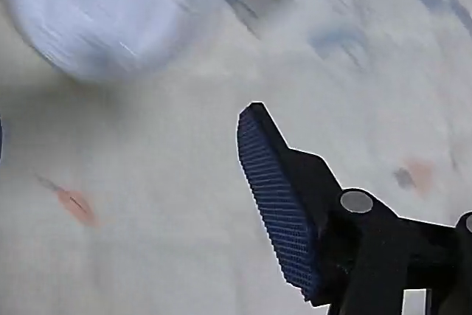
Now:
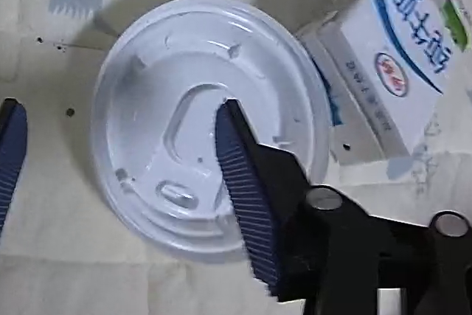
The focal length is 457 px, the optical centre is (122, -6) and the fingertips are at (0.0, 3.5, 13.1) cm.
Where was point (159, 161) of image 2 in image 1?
[77, 18]
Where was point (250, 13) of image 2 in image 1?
out of view
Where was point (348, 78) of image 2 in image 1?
out of view
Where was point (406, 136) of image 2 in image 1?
out of view
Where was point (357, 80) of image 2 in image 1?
out of view
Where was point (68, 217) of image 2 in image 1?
[5, 61]
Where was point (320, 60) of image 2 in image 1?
out of view
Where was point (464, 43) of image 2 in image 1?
out of view
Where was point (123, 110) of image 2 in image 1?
out of view
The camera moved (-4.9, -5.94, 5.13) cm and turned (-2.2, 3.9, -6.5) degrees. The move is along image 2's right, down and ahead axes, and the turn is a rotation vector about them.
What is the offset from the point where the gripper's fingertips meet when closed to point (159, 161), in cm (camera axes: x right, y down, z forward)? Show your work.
Same point in image 1: (77, 18)
Lens distortion: small
Without the rotation = (77, 18) rotated by (2.2, -3.9, 6.5) degrees = (44, -6)
Disparity in y = -6 - 161 = -167 px
Pixels from centre = -6 - (-6) = 0 px
Depth = (focal length × move down - pixels from centre × move ahead) / disparity = (457 × (-5.94) - 0 × 5.13) / (-167) = (-2714.58 - 0) / (-167) = -2714.58 / (-167) = 16.3 cm
Right of the camera ≈ 1.4 cm
Down from the camera ≈ 6.2 cm
From the fingertips = (right, down, depth) - fingertips = (1.4, 6.2, 16.3) - (0.0, 3.5, 13.1) = (1.4, 2.7, 3.2) cm
Would the fingertips close on that exact spot? no
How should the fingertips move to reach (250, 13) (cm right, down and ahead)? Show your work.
Same point in image 1: out of view, so can't triangulate
Depth ≈ 17.1 cm
Right of the camera = (x - centre x) × depth / focal length = (250 - 122) × 17.1 / 457 = 4.8 cm
Down from the camera = (y - centre y) × depth / focal length = (13 - (-6)) × 17.1 / 457 = 0.7 cm
From the fingertips = (right, down, depth) - fingertips = (4.8, 0.7, 17.1) - (0.0, 3.5, 13.1) = (4.8, -2.8, 4.0) cm
Would the fingertips close on that exact spot? no
